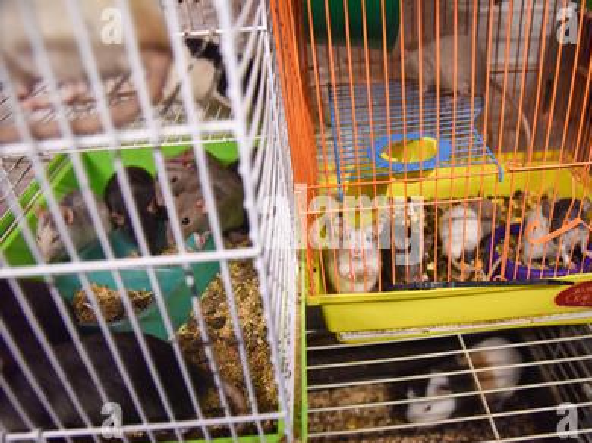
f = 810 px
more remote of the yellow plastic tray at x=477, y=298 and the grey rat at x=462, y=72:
the grey rat
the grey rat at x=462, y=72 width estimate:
7 centimeters
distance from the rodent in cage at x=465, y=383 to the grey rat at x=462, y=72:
36 centimeters
